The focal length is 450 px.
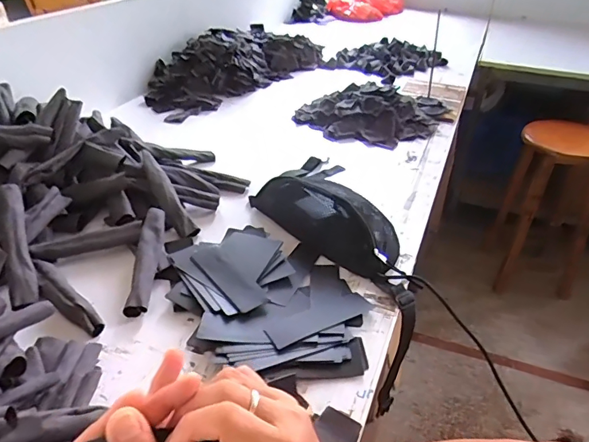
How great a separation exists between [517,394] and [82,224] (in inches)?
49.22

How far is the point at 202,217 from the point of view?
0.82 m

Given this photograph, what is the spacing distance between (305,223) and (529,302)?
1226 millimetres

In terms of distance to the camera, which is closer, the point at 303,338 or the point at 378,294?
the point at 303,338

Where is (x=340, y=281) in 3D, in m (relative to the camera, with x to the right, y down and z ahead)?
(0.070, 0.092, 0.675)

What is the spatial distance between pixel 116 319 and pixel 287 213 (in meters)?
0.31

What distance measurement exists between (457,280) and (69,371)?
193.6 cm

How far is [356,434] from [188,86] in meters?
1.07

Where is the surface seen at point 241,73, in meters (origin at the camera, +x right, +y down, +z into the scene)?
(-0.156, -0.436, 1.341)

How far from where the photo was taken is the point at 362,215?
69.4 centimetres

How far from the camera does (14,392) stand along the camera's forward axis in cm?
46.9

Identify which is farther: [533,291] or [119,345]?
[533,291]

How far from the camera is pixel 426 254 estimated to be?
82.28 inches

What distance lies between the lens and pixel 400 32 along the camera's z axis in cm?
246.4

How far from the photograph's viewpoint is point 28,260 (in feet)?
2.17

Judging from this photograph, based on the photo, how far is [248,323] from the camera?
0.59 meters

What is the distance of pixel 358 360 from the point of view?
1.791ft

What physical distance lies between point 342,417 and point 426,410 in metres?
0.96

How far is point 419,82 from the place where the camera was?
1400mm

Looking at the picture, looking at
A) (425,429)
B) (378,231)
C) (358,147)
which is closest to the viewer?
(378,231)

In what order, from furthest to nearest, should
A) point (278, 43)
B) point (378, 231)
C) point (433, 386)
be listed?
point (278, 43)
point (433, 386)
point (378, 231)

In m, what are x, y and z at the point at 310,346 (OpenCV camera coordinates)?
(0.021, 0.156, 0.555)

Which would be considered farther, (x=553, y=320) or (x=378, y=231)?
(x=553, y=320)
